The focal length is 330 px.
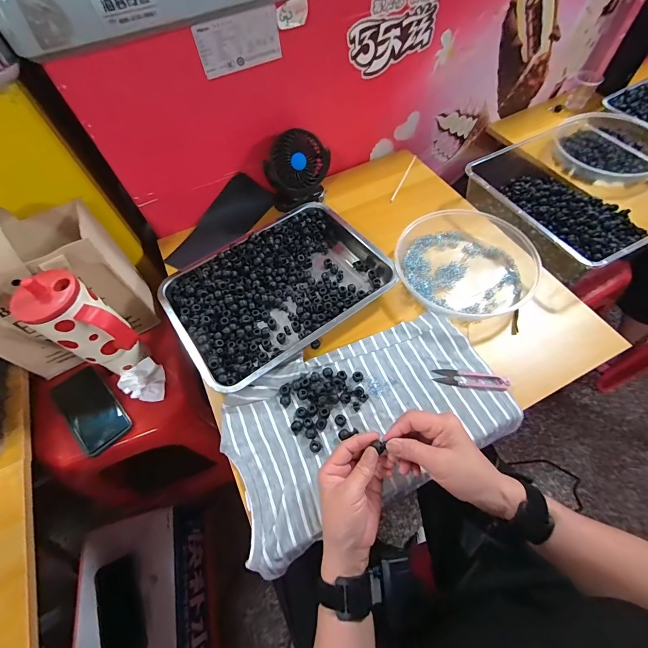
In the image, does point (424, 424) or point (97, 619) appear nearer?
point (424, 424)

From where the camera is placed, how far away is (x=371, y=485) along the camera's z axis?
403mm

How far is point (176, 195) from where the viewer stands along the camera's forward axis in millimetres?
639

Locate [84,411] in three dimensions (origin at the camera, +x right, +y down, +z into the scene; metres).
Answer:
(-0.479, 0.175, 0.665)

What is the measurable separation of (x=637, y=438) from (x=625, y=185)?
686 mm

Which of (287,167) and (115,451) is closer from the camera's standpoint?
(115,451)

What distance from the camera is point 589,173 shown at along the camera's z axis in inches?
28.53

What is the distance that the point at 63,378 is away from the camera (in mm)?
646

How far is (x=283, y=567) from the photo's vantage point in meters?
0.403

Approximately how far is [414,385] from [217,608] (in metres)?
0.727

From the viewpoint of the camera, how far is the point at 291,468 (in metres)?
0.435

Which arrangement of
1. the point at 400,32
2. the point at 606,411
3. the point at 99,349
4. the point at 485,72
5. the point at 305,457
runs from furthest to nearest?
the point at 606,411 → the point at 485,72 → the point at 400,32 → the point at 99,349 → the point at 305,457

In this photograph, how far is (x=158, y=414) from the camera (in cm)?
59.9

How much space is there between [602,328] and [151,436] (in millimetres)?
767

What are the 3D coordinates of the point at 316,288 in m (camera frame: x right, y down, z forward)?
(-0.012, -0.061, 0.574)

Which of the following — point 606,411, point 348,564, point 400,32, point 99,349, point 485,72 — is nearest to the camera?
point 348,564

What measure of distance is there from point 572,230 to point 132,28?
77.1 centimetres

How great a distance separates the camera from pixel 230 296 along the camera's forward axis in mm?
546

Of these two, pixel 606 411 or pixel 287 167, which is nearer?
pixel 287 167

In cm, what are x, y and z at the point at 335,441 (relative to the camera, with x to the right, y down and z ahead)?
(1.5, 15.8, 44.8)

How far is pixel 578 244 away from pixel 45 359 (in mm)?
990

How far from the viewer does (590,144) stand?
0.760 metres

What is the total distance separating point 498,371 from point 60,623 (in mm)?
1059
